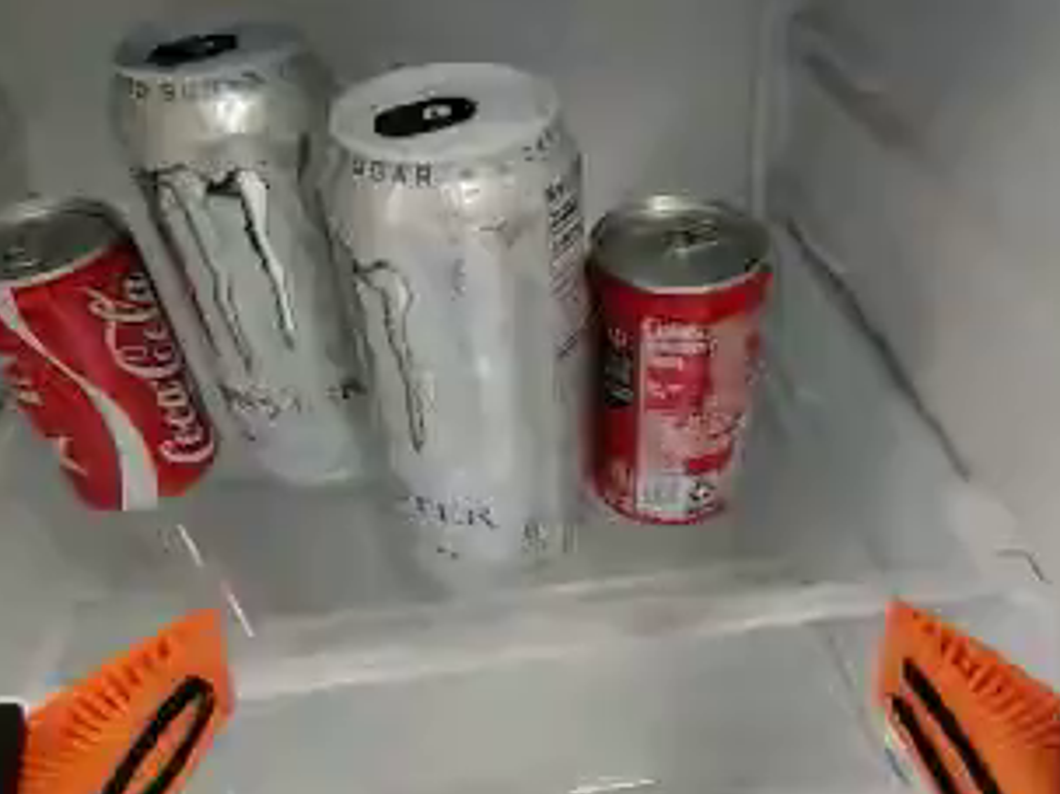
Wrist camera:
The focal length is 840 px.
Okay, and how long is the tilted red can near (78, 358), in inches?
4.4 in or so.

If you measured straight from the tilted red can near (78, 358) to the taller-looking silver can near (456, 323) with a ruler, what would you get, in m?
Around 0.146 m, point to point.

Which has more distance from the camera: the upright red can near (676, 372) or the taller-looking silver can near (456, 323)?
Farther: the upright red can

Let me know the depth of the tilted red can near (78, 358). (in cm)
Close to 27.2 cm.

